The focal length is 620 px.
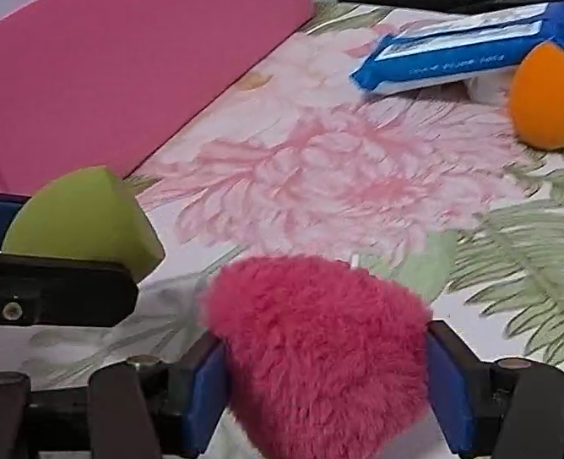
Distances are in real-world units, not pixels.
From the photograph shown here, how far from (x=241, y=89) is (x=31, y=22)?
0.526 feet

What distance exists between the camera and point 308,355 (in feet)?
0.426

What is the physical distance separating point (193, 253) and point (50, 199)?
0.103 m

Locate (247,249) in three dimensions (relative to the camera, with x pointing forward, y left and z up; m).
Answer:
(0.270, 0.015, -0.009)

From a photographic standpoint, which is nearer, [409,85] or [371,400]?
[371,400]

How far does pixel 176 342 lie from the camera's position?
0.235 m

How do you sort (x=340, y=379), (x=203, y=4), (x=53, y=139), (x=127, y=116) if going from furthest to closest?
(x=203, y=4)
(x=127, y=116)
(x=53, y=139)
(x=340, y=379)

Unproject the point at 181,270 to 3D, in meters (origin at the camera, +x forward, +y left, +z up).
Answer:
(0.267, 0.043, -0.017)

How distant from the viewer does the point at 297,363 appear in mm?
130

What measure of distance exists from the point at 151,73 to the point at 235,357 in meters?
0.228

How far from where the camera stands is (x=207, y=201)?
302mm

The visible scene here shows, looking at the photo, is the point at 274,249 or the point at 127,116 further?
the point at 127,116

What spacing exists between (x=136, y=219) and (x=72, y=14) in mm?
141

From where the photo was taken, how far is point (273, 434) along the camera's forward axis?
13.1 centimetres

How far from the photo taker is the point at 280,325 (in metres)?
0.133

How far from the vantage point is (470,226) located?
0.844ft

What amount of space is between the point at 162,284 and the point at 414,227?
109 millimetres

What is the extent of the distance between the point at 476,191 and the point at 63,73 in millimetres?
197

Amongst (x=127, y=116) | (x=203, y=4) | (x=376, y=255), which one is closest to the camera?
(x=376, y=255)

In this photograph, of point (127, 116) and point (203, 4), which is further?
point (203, 4)

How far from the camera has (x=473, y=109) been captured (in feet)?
1.078

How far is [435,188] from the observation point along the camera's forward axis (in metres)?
0.282

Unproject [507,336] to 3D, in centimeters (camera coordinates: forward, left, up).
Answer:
(21.1, -7.9, -3.8)
